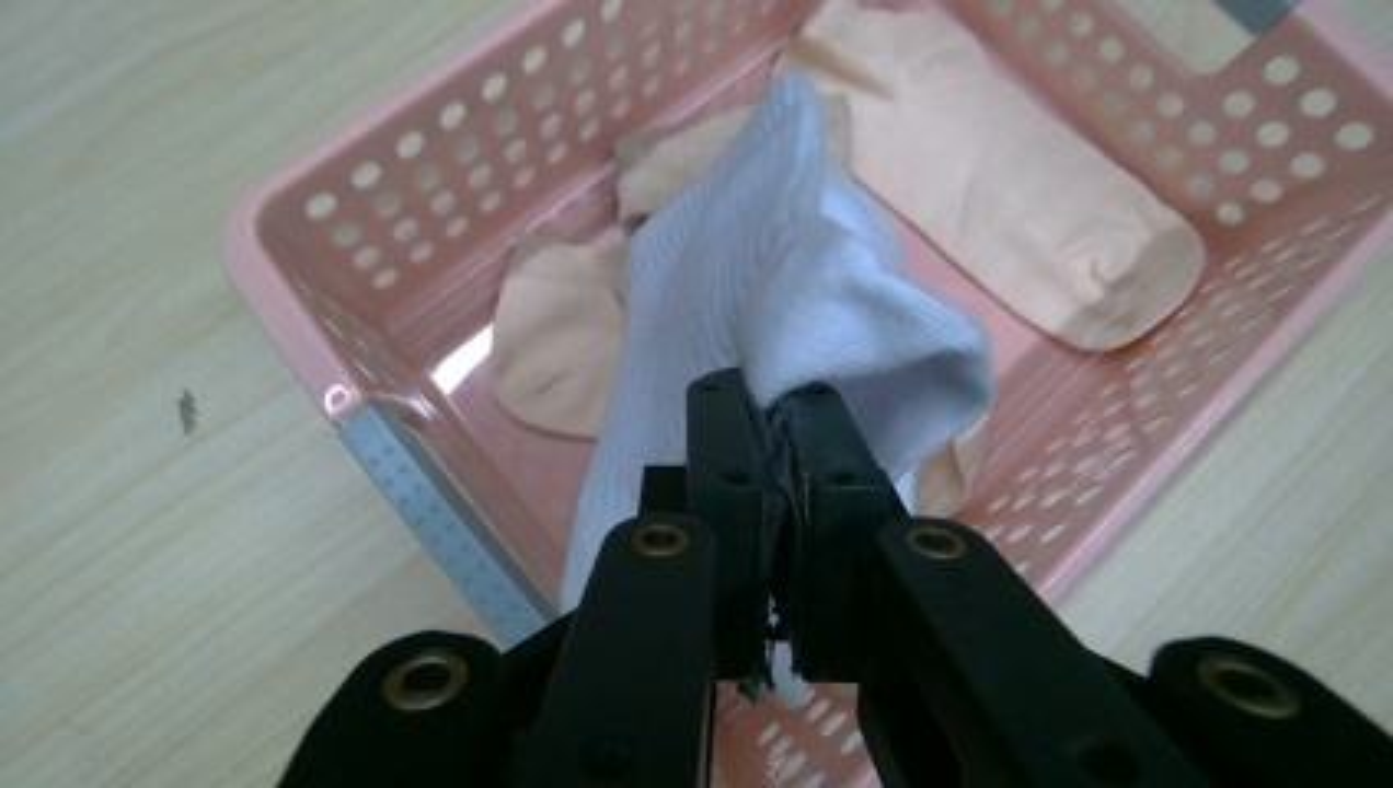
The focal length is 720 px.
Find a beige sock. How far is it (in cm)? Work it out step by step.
Location: (560, 320)
Edge pixels: (547, 429), (568, 246)
Size in pixels = √((568 − 547)² + (429 − 246)²) = 184 px
Real size ≈ 6.8 cm
Depth = focal length × real size ÷ size in pixels = 720 × 6.8 ÷ 184 = 26.6 cm
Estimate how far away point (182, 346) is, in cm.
25.7
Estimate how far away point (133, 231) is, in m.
0.266
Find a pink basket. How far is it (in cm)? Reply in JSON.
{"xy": [369, 238], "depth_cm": 22.1}
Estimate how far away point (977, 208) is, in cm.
28.1
